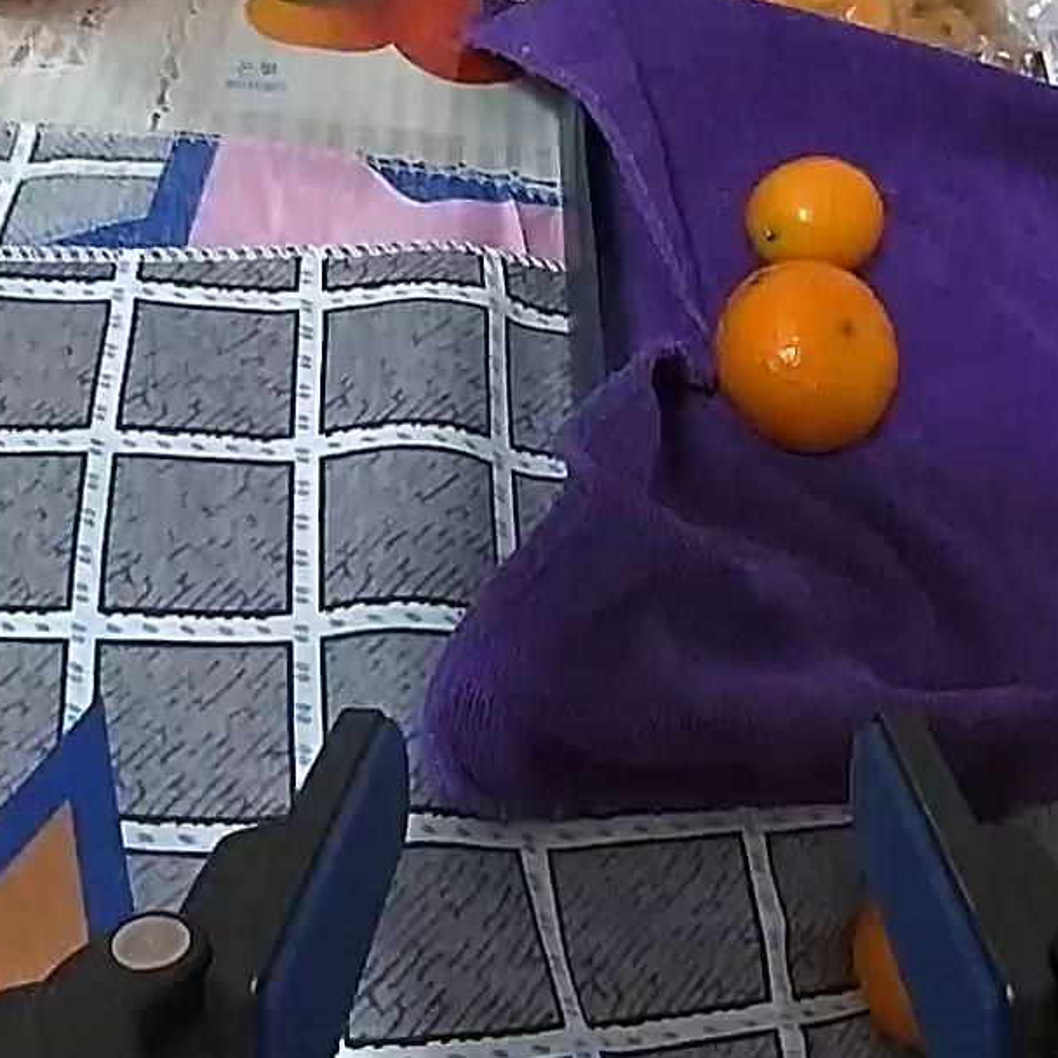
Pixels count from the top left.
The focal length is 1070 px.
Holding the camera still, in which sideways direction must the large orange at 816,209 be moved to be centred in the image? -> left
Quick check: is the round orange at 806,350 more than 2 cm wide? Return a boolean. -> true
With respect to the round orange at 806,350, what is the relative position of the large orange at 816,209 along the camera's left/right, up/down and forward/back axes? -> right 0.9 cm / up 3.8 cm / forward 3.3 cm
